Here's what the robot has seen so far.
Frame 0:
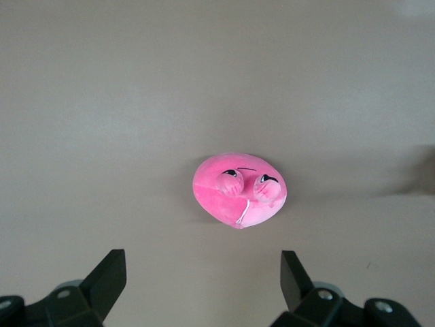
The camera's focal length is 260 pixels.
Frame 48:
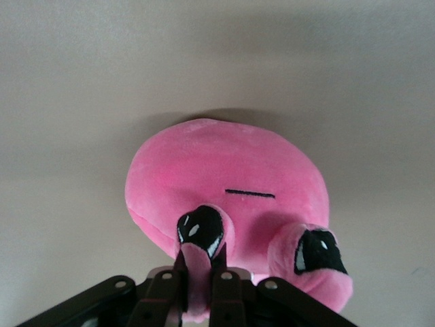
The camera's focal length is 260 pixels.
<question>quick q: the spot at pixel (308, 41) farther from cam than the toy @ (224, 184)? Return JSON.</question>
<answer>{"estimate": true}</answer>
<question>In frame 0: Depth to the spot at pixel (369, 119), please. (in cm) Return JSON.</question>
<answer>{"estimate_cm": 59.6}</answer>
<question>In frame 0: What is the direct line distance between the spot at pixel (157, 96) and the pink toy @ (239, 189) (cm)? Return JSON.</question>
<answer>{"estimate_cm": 31.1}</answer>
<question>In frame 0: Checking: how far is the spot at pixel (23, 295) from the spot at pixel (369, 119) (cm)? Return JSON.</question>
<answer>{"estimate_cm": 92.7}</answer>
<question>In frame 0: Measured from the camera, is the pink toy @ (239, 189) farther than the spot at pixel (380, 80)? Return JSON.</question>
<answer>{"estimate": false}</answer>
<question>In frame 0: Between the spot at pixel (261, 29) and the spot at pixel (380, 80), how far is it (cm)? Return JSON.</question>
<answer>{"estimate_cm": 29.0}</answer>
